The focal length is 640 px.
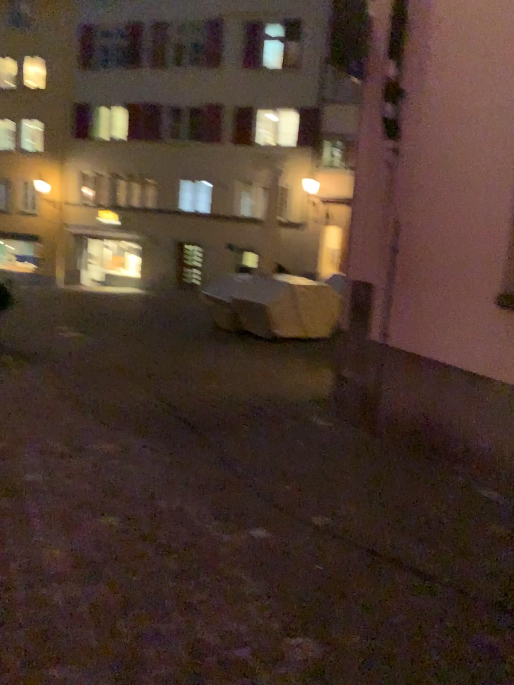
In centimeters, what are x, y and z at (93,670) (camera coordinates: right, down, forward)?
(-48, 97, 191)

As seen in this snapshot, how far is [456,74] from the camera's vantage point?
3.75 m

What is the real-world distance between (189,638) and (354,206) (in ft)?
10.2

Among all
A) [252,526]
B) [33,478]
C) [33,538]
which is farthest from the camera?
[33,478]

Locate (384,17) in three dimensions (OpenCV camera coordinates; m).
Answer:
(0.83, -2.12, 4.08)

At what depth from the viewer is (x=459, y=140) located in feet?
12.2

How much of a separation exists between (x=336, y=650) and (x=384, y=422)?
235 cm

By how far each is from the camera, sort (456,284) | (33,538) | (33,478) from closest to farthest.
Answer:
(33,538)
(33,478)
(456,284)

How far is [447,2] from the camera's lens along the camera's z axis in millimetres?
3868

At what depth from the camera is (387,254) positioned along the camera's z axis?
4392 mm

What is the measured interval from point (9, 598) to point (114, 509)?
853 millimetres

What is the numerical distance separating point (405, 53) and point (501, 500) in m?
2.85

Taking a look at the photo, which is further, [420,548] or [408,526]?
[408,526]

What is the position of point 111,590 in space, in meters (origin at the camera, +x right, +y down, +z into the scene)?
(-0.54, 0.91, 2.37)

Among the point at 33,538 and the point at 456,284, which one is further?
the point at 456,284

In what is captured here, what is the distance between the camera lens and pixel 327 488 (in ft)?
11.6

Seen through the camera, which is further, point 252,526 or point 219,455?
point 219,455

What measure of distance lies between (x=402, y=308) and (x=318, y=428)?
1.04 metres

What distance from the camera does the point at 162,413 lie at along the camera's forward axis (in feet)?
15.6

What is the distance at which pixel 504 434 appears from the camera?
369 cm

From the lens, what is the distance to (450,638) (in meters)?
2.18

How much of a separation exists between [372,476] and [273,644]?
67.8 inches

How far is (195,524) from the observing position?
2.97 m
